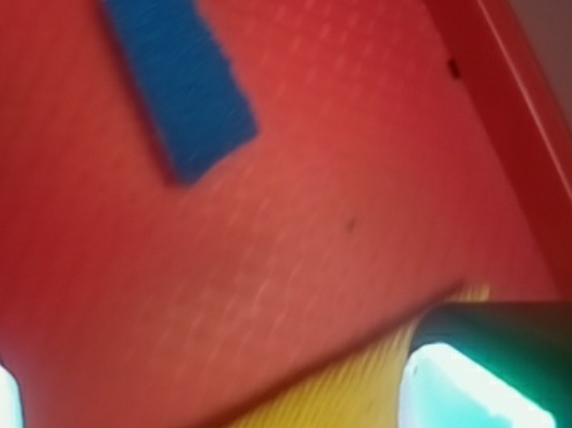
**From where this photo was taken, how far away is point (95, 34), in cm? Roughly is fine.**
It's 17 cm away.

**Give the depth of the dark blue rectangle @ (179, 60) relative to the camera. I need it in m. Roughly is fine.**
It's about 0.17 m away.

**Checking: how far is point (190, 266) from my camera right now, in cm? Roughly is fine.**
17 cm or so.

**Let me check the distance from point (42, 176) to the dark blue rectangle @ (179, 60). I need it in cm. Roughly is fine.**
The distance is about 6 cm.

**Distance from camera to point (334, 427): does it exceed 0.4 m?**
No.

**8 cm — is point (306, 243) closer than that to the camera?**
No.

